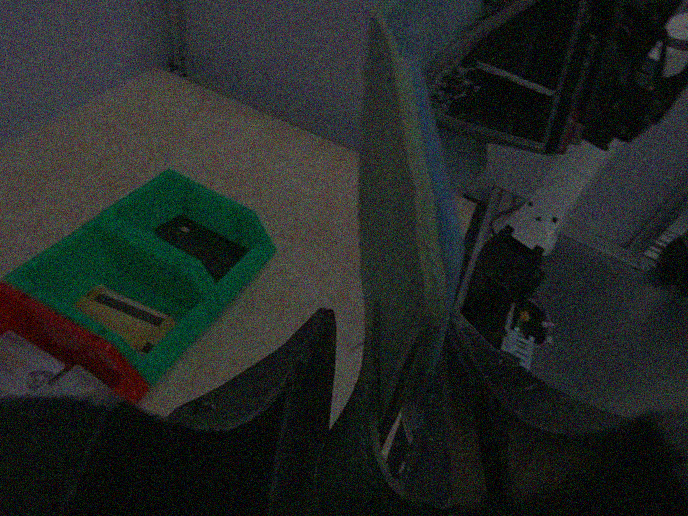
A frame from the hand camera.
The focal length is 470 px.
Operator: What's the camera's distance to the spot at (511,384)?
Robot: about 8.6 cm
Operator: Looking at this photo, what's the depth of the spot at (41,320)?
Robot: about 49.3 cm
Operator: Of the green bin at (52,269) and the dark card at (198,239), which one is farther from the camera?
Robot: the dark card
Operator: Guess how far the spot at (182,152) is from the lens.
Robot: about 80.9 cm
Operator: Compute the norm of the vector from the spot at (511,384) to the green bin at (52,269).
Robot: about 57.8 cm
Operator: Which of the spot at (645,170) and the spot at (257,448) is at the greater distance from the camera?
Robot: the spot at (645,170)
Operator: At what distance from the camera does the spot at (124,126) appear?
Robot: about 82.7 cm
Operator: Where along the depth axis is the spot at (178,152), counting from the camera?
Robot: about 80.7 cm
